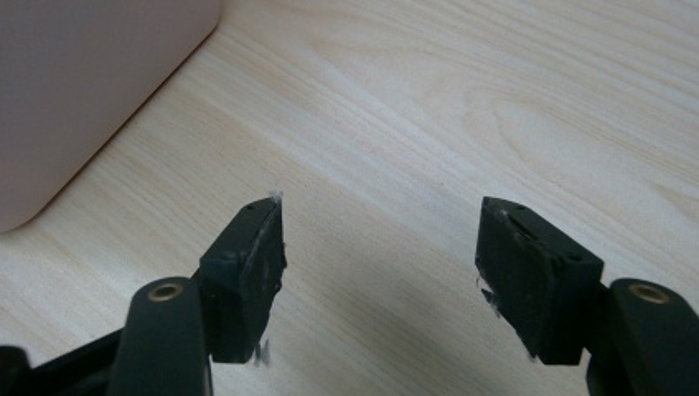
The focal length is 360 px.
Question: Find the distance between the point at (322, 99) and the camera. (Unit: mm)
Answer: 158mm.

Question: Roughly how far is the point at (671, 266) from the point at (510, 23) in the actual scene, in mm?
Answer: 123mm.

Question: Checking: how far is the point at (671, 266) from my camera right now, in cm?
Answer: 13.1cm.

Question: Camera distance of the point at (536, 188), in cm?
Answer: 14.2cm.

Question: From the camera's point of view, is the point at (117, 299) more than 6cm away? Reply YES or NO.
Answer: YES.

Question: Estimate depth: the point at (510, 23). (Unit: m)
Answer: 0.170m.

